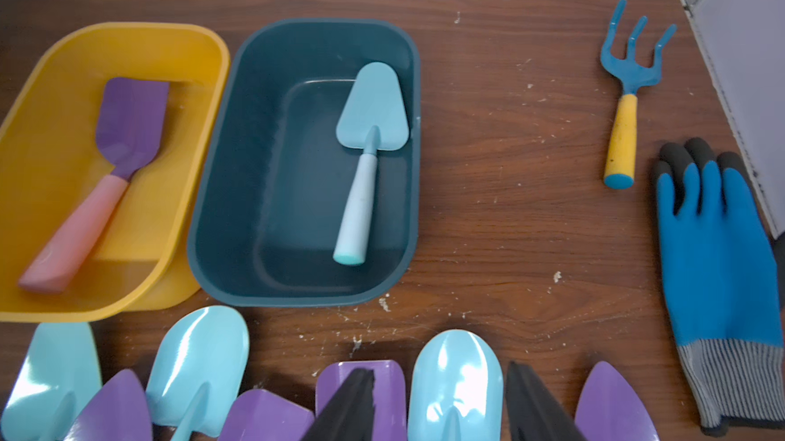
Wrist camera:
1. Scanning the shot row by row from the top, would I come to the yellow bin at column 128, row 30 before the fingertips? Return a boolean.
True.
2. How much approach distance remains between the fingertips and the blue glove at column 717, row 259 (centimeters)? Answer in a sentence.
The forward offset of the blue glove at column 717, row 259 from the gripper's fingertips along the gripper's pointing direction is 17.6 cm.
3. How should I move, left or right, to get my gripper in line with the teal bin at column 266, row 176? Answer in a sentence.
The teal bin at column 266, row 176 is positioned to the gripper's left.
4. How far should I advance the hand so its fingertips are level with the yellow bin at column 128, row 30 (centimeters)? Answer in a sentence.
The along-axis distance from the fingertips to the yellow bin at column 128, row 30 works out to 25.8 cm.
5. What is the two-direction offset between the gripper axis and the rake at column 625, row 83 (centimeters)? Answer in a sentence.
To line the gripper up with the rake at column 625, row 83 in its own frame, it should move 22.4 cm to the right and 5.7 cm up.
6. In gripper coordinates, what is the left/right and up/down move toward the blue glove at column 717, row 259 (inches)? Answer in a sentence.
The sideways and vertical offset from the gripper's axis to the blue glove at column 717, row 259 is 10.5 in to the right and 3.0 in down.
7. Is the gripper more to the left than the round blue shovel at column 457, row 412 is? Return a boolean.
true
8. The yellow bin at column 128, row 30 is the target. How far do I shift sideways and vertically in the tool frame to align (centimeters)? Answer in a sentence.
Aligning the claw with the yellow bin at column 128, row 30 in the gripper's frame takes 28.8 cm to the left and 10.5 cm up.
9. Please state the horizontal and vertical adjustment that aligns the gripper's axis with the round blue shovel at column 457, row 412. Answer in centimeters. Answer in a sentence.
To center the round blue shovel at column 457, row 412 on the tool axis, the gripper moves 1.7 cm to the right and 15.0 cm down.
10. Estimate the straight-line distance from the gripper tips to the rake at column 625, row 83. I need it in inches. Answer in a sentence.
The rake at column 625, row 83 lies roughly 15.5 in from the fingertips.
